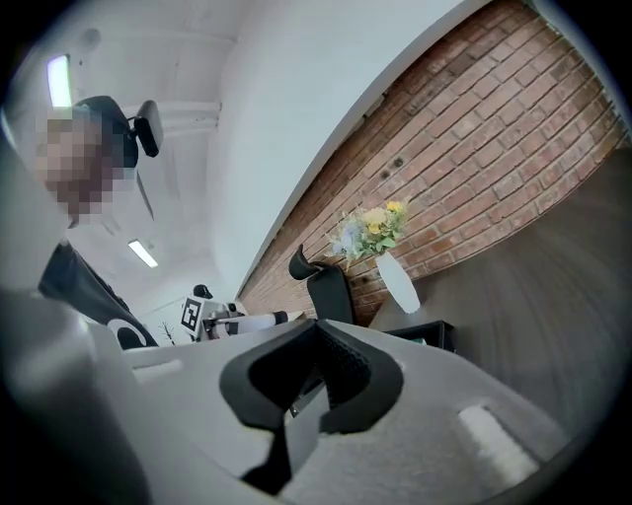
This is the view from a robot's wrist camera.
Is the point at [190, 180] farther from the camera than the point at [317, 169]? Yes.
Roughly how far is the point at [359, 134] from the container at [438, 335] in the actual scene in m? Around 0.706 m.
